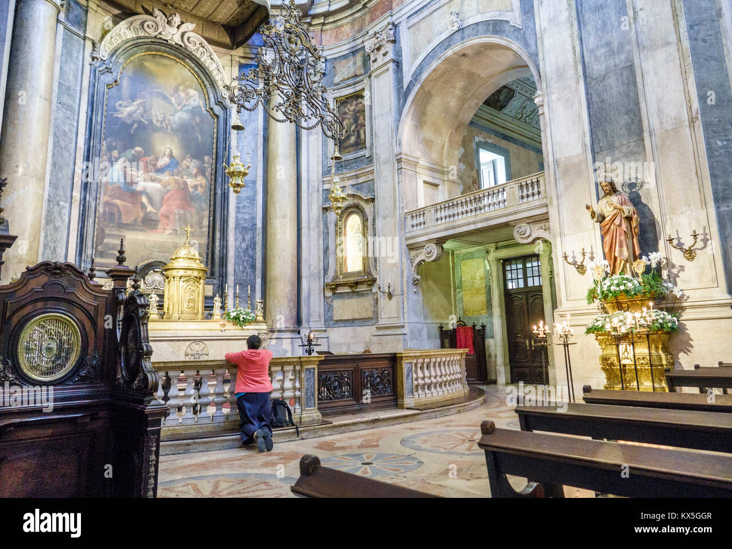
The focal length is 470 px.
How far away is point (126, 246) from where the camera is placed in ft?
39.5

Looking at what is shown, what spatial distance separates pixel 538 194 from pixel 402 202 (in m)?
4.02

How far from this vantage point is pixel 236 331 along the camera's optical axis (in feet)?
32.2

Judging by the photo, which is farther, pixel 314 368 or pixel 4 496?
pixel 314 368

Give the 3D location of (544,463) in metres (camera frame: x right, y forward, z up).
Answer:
(0.98, 2.59, -1.04)

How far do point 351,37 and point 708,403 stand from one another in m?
14.7

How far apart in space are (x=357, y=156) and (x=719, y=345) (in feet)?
34.2

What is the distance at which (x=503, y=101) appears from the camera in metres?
16.6

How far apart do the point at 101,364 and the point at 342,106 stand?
1325 centimetres

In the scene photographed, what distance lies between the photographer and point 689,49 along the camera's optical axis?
8.16 m

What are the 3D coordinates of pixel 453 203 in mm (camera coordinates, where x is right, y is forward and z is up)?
(2261, 12220, 1852)

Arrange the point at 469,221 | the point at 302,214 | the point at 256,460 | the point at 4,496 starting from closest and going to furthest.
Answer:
the point at 4,496, the point at 256,460, the point at 469,221, the point at 302,214

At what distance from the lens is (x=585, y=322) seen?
8.90 meters

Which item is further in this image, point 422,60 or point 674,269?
point 422,60

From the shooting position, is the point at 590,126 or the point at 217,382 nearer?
the point at 217,382

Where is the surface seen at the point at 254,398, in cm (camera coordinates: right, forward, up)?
(-137, 578, -151)

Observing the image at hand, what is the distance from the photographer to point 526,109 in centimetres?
1768

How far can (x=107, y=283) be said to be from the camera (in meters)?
11.1

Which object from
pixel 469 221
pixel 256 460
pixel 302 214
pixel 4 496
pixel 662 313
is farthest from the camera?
pixel 302 214

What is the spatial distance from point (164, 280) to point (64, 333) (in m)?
8.51

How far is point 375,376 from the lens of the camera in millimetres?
8140

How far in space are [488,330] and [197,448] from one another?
11546 millimetres
